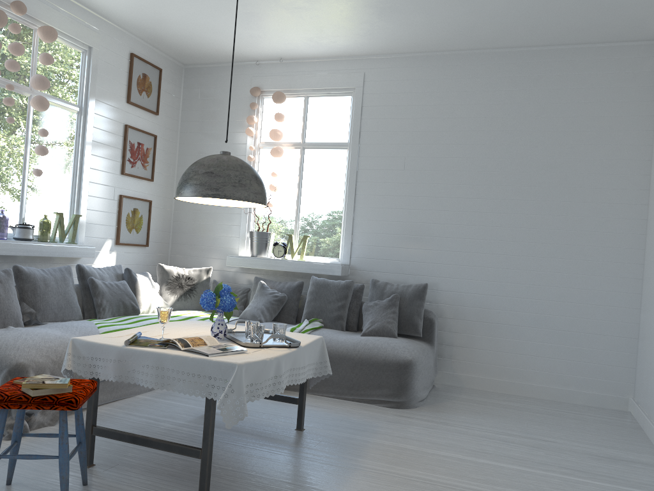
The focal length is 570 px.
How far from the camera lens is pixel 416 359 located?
5140 mm

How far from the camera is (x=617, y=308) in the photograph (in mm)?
5686

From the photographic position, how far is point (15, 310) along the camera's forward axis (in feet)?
14.9

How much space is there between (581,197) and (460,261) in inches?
54.3

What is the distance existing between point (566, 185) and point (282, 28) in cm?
341

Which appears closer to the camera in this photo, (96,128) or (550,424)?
(550,424)

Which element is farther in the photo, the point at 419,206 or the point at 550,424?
the point at 419,206

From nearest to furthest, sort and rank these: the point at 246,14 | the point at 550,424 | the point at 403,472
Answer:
the point at 403,472 < the point at 550,424 < the point at 246,14

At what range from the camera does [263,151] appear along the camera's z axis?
7.17 meters

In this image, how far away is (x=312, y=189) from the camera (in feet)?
22.7

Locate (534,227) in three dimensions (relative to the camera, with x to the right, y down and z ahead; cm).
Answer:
(219, -29, 598)

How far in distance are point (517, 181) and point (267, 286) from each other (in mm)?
2954

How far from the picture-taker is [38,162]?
554 cm

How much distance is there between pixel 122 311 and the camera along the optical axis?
563cm

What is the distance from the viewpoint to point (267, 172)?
7142 mm

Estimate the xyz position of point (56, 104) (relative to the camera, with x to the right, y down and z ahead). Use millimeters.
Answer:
(-2715, -1517, 5685)

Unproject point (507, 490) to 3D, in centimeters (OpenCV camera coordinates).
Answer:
(107, 138, 335)

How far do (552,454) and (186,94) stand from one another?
6.05 metres

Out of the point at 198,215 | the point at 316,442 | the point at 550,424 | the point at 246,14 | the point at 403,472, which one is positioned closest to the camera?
the point at 403,472

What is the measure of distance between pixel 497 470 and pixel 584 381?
260 cm

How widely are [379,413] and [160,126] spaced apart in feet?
15.0

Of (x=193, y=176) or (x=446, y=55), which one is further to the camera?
(x=446, y=55)

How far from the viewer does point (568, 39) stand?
5745 mm
